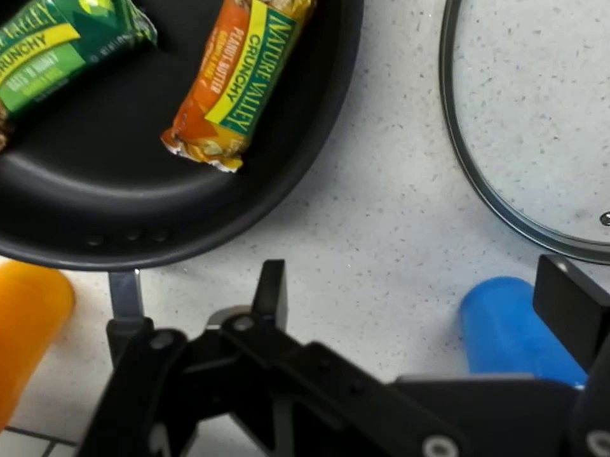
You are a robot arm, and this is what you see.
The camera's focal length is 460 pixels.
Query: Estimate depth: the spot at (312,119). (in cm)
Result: Roughly 22.9 cm
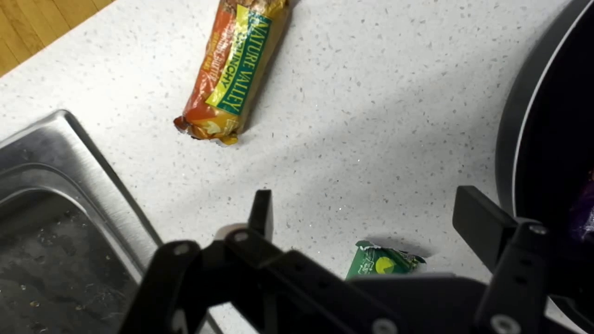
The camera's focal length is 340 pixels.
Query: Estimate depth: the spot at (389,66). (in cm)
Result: Roughly 23.6 cm
